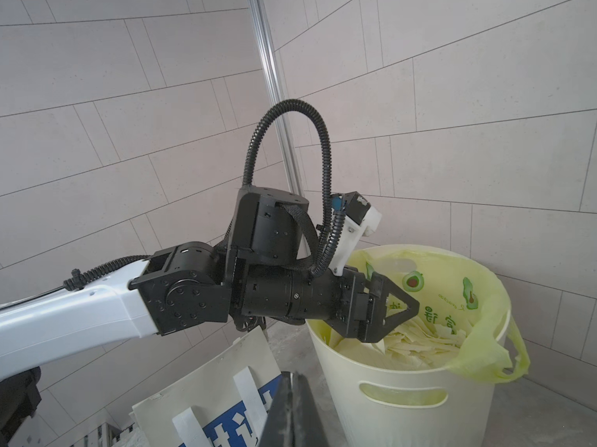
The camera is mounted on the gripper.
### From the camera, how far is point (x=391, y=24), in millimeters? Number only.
488

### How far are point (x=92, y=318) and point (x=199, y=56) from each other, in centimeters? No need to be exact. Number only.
65

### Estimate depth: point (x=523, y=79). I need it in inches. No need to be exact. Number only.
15

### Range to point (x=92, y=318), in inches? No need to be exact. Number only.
8

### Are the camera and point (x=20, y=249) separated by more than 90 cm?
No

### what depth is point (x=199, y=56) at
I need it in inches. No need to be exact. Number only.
26

